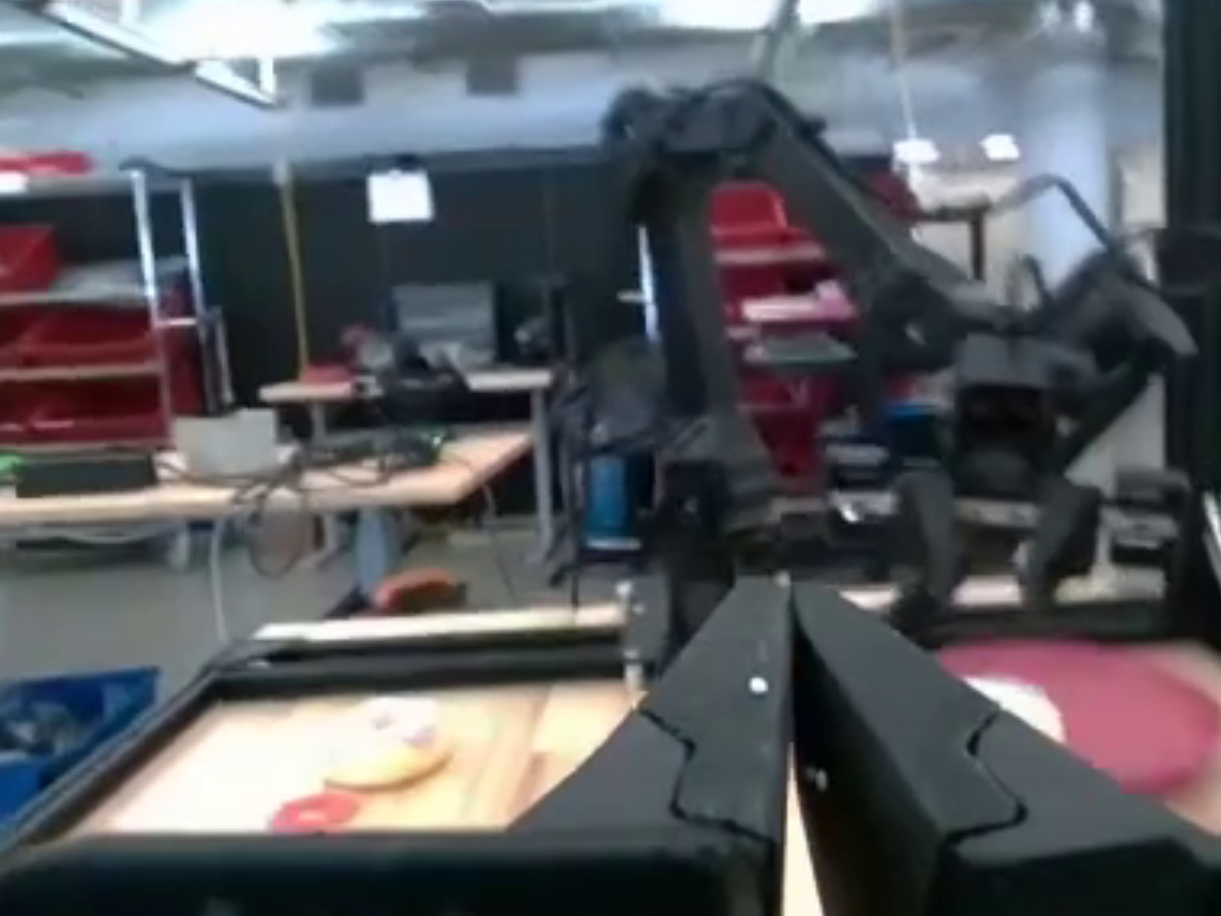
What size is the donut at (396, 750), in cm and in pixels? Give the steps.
Actual size ≈ 6.3 cm
Opposite edges: (342, 744), (451, 744)
Size in pixels = 451 - 342 = 109 px
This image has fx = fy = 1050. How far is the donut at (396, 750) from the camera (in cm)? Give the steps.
Depth = focal length * actual size / size in pixels = 1050 * 6.3 / 109 = 60.7 cm
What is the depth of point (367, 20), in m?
4.184
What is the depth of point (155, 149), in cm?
422.8
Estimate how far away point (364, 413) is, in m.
3.388
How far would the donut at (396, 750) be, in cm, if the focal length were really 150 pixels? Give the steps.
Depth = focal length * actual size / size in pixels = 150 * 6.3 / 109 = 8.7 cm
